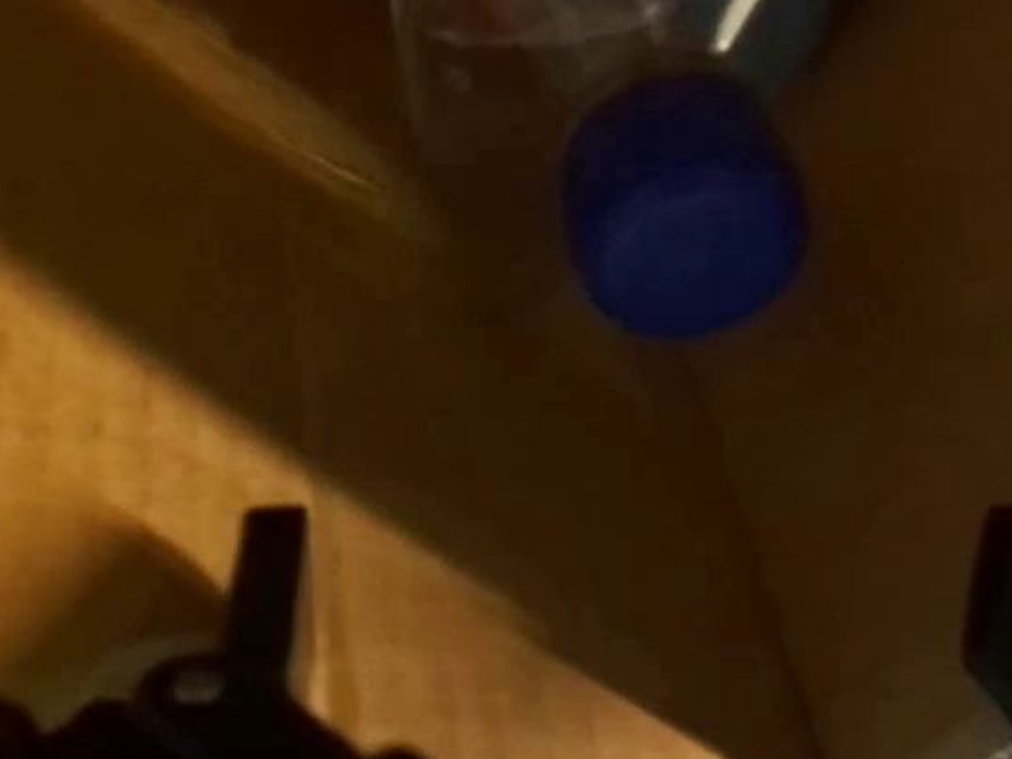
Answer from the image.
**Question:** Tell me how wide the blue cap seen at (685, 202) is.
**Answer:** 0.030 metres.

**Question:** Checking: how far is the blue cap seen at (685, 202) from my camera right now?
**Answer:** 0.176 metres.

